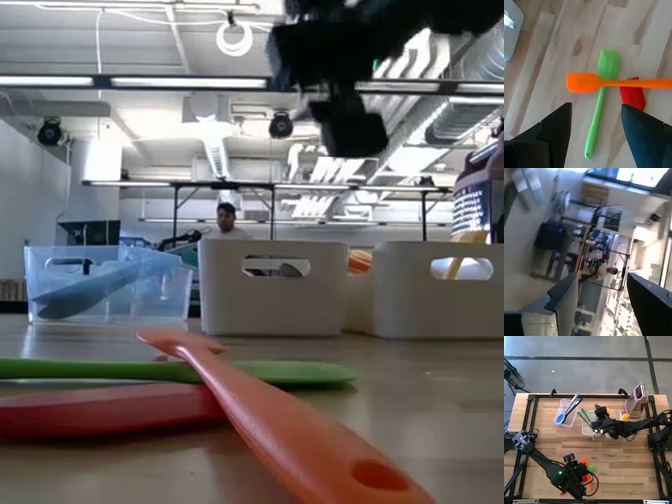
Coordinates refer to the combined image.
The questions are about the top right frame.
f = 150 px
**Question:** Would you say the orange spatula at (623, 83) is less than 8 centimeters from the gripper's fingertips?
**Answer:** no

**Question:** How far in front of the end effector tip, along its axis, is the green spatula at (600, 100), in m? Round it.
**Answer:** 0.16 meters

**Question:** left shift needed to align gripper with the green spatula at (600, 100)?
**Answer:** no

